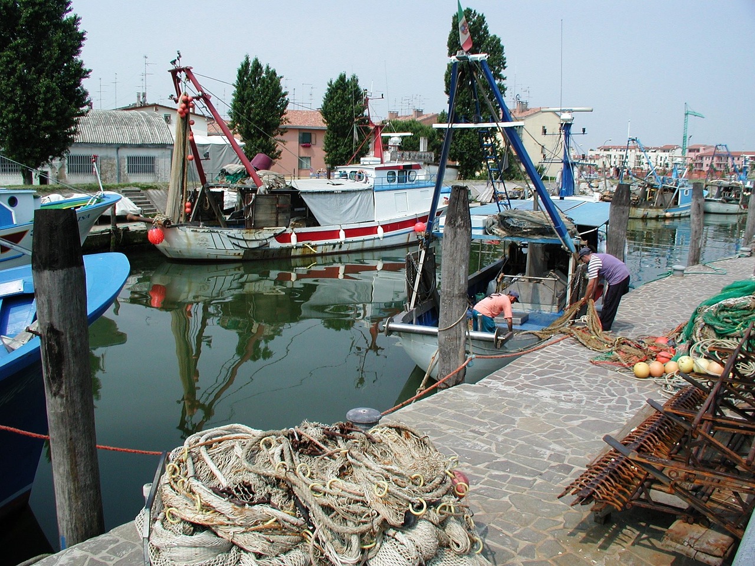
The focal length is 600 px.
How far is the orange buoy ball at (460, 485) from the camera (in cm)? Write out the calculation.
Opposite edges: (455, 469), (462, 498)
Actual span ~ 18.5 cm
Span in the image = sqrt((462 - 455)**2 + (498 - 469)**2) = 30 px
Distance from the camera = focal length * actual span / span in the image = 600 * 18.5 / 30 = 370.0 cm
